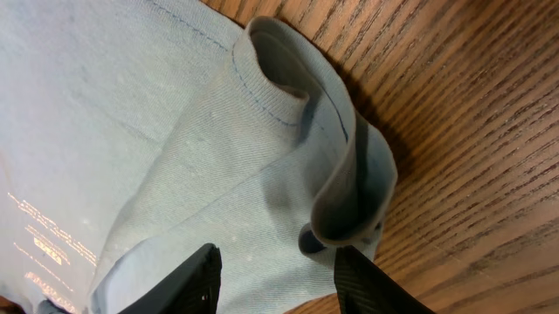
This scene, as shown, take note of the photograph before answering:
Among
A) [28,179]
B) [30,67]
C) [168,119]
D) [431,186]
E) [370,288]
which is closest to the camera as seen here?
[370,288]

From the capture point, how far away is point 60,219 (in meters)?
0.244

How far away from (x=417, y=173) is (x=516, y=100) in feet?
0.106

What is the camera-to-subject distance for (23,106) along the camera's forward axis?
182mm

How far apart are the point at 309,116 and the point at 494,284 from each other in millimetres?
88

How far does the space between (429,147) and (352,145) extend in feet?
0.076

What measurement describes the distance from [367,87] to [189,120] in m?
0.073

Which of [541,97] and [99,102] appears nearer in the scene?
[541,97]

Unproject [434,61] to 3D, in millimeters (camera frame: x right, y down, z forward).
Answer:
(43, -26, 76)

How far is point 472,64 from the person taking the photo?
0.239 ft

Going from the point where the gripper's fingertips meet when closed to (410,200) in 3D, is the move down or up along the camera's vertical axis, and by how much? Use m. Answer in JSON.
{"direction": "up", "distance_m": 0.019}

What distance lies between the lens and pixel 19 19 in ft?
0.464

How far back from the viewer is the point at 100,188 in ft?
0.616

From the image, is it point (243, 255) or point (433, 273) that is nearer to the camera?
point (433, 273)

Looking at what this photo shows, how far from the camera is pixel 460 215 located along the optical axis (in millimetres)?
93

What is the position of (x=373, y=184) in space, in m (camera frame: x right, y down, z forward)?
(0.032, 0.010, 0.094)

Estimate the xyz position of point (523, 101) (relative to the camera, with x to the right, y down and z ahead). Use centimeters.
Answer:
(6.3, -1.4, 7.2)

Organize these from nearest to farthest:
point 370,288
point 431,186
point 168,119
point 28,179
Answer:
point 370,288, point 431,186, point 168,119, point 28,179

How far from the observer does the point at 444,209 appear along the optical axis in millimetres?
94

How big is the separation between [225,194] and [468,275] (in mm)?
100

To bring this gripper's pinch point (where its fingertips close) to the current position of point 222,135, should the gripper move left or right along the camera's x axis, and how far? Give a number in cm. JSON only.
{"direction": "left", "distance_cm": 2.1}

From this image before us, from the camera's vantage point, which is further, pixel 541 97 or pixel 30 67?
pixel 30 67

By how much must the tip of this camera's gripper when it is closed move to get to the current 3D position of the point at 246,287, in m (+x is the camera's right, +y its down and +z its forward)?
(-0.017, 0.039, 0.063)

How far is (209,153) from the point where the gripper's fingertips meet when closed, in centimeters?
5.3

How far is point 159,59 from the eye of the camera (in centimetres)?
11.5

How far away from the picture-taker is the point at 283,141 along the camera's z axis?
0.099 metres

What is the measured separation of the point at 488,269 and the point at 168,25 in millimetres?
145
